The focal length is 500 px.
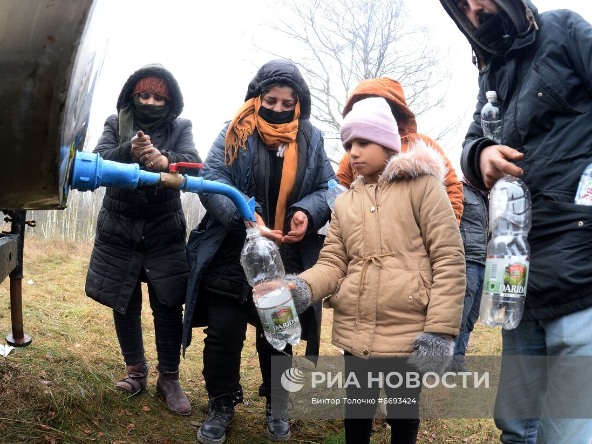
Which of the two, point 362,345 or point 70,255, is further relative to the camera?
point 70,255

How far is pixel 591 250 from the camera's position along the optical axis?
1.63 metres

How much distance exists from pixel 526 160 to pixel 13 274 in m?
2.36

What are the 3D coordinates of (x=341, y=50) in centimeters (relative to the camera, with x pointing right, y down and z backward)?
(130, -495, -1470)

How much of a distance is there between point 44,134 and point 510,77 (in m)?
1.63

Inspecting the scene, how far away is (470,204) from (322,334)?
123 inches

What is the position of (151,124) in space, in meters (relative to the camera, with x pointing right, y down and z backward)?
(-0.85, -0.58, -2.94)

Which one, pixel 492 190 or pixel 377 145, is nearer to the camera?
pixel 492 190

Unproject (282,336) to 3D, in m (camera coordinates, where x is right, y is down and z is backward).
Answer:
(-0.06, 0.51, -2.22)

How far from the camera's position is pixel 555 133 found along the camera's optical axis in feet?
5.79

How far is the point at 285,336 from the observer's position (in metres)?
2.30

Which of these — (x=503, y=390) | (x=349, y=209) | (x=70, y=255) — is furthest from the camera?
(x=70, y=255)

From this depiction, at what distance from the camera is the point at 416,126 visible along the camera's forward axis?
9.55ft

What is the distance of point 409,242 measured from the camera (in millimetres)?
2092

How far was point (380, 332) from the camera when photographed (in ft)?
6.61

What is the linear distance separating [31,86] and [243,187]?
5.92 ft

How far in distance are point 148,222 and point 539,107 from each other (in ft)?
6.68

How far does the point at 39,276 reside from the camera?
18.8 feet

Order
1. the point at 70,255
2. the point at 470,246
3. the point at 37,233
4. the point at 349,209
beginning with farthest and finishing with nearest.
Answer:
1. the point at 37,233
2. the point at 70,255
3. the point at 470,246
4. the point at 349,209

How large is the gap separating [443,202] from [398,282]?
38 cm

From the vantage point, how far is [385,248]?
6.89 feet

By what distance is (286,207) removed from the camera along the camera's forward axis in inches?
107

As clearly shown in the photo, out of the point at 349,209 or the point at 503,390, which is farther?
the point at 349,209
